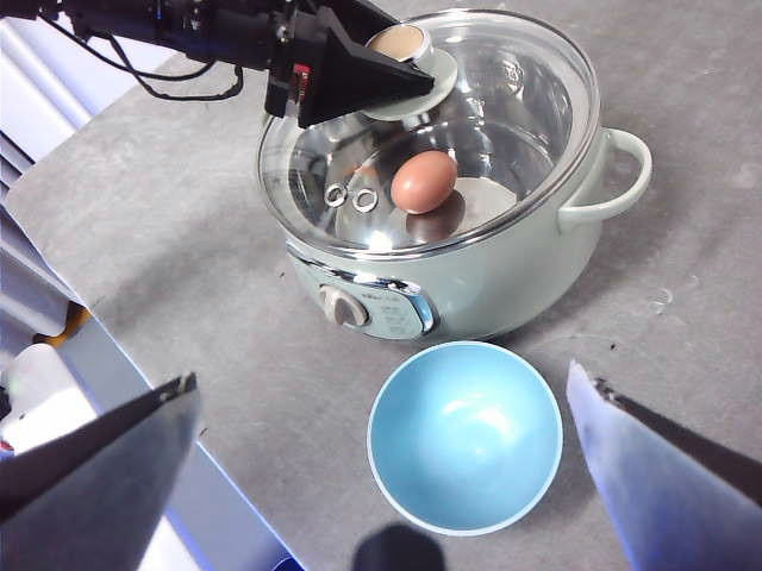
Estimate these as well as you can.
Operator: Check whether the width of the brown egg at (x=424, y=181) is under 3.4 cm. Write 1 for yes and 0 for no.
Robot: 0
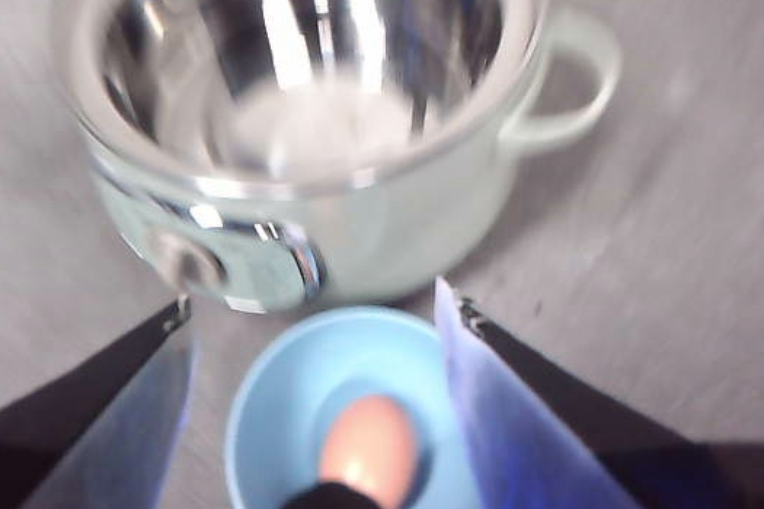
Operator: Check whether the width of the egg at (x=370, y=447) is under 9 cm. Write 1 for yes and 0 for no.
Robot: 1
